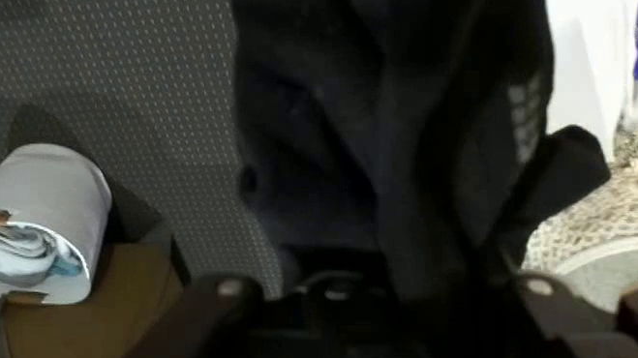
Input: Range to the sock at (396, 85) in cm? Round it.
Output: 12
Input: Range to the spot at pixel (368, 106) in cm? Round it.
Output: 12
Input: Range to the spot at pixel (336, 344) in cm? Round it.
Output: 11
Input: Range to the spot at pixel (190, 91) in cm? Round it.
Output: 180
Input: Range to the spot at pixel (48, 249) in cm? Round it.
Output: 185
